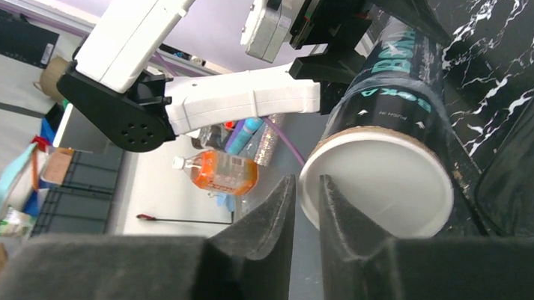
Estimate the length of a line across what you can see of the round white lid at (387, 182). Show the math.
Real span ≈ 6.3 cm
Edges: (301, 172), (452, 190)
Apparent span = √((452 − 301)² + (190 − 172)²) = 152 px
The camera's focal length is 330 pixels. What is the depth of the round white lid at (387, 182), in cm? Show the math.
Distance from the camera = focal length × real span / apparent span = 330 × 6.3 / 152 = 13.7 cm
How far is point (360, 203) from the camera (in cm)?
14.2
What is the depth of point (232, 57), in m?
0.757
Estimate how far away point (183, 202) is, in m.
2.437
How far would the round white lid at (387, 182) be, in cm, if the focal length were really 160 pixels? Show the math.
Distance from the camera = focal length × real span / apparent span = 160 × 6.3 / 152 = 6.6 cm
